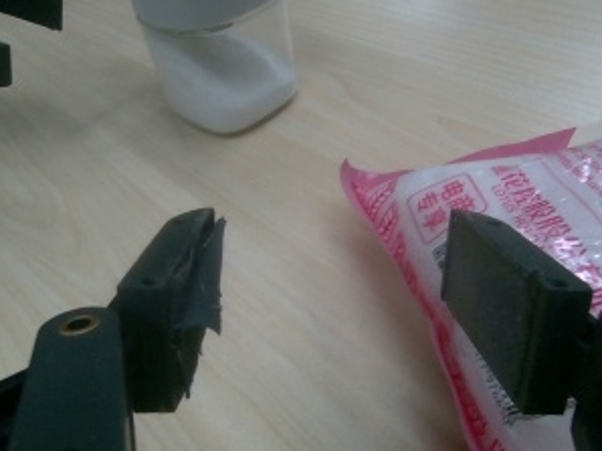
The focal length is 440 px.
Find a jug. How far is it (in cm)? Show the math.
Pixel: (217, 47)
Edges: (149, 52), (292, 38)
Span in pixels = √((292 − 149)² + (52 − 38)²) = 144 px
Physical span ≈ 8.2 cm
Depth = focal length × physical span / span in pixels = 440 × 8.2 / 144 = 25.1 cm
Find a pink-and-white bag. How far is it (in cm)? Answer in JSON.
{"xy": [570, 229], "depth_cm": 12.4}
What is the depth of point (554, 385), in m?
0.07
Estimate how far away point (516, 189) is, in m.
0.14
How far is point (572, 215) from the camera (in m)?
0.13
